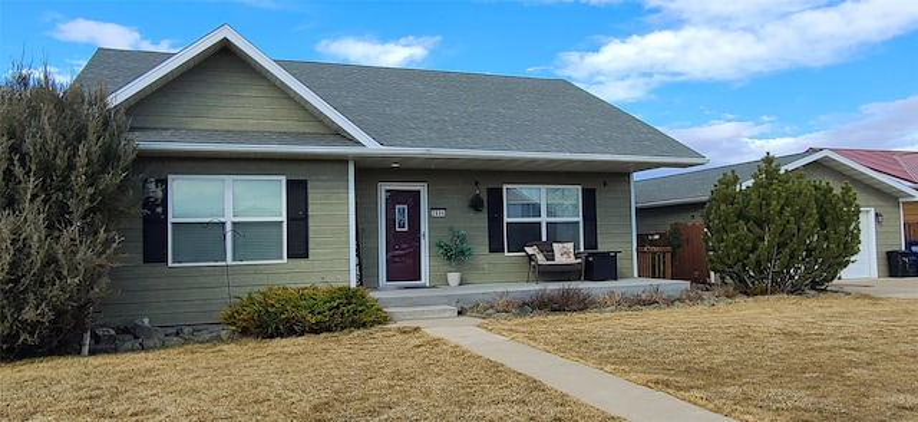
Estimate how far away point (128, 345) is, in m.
8.309
